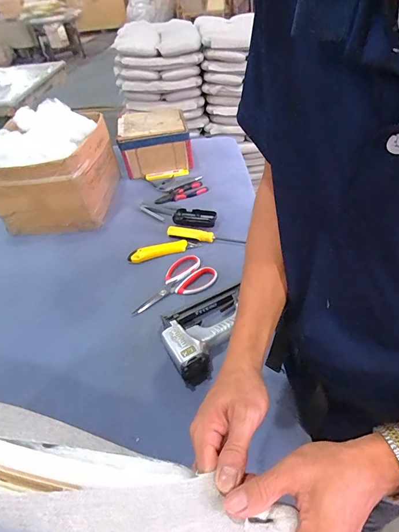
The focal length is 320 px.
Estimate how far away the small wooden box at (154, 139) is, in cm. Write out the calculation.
Opposite edges: (117, 144), (191, 144)
Physical size: about 23.8 cm
Apparent size = 191 - 117 = 74 px
Depth = focal length * physical size / apparent size = 320 * 23.8 / 74 = 102.9 cm
